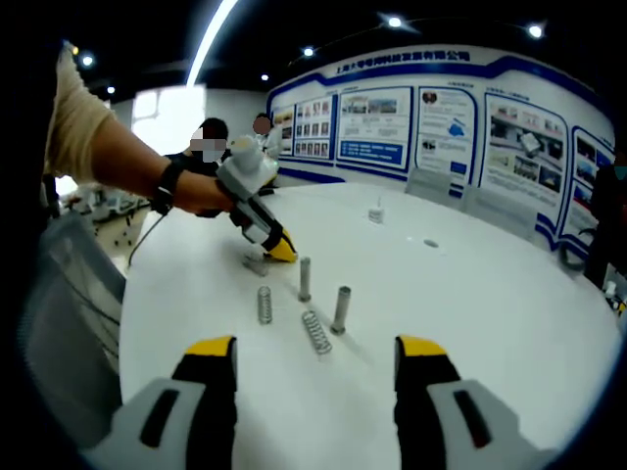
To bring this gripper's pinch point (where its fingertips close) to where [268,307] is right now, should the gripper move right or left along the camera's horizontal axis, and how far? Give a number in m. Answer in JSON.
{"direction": "left", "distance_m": 0.059}

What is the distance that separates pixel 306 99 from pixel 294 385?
3.981 m

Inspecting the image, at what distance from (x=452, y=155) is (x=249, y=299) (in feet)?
7.223

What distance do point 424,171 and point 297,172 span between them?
8.527ft

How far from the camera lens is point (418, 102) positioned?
5.462 ft

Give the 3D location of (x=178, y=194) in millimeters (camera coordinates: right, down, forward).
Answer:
(-190, -66, 232)

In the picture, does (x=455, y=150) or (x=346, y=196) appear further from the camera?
(x=455, y=150)

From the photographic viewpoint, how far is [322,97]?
275.1 centimetres

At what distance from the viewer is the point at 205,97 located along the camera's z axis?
3211mm

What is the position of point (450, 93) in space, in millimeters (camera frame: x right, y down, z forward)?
(1356, -1513, 1343)

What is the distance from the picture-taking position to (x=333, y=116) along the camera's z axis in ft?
8.870

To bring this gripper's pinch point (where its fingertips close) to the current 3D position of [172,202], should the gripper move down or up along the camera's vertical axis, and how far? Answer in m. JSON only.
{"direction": "up", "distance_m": 0.118}

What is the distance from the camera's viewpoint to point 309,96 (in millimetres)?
2987

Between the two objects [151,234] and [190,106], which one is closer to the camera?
[151,234]

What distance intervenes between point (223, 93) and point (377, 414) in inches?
208.85

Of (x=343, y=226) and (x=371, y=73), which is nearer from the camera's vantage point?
(x=343, y=226)

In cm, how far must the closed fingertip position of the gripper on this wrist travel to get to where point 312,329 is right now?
8.1

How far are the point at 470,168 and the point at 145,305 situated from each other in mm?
2301

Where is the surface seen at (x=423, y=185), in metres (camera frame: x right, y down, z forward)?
(1.052, -0.559, 1.781)

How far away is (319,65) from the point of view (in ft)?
8.440

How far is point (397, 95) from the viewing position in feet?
5.996

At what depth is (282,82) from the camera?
11.443ft

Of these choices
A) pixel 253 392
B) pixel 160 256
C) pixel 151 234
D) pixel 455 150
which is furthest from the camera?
pixel 455 150

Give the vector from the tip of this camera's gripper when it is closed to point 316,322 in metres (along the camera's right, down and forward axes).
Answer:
(-0.004, 0.024, 0.083)

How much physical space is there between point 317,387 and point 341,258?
0.776ft

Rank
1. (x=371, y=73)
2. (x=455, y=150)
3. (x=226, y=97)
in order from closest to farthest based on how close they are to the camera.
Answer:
(x=455, y=150), (x=371, y=73), (x=226, y=97)

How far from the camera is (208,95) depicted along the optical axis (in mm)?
3234
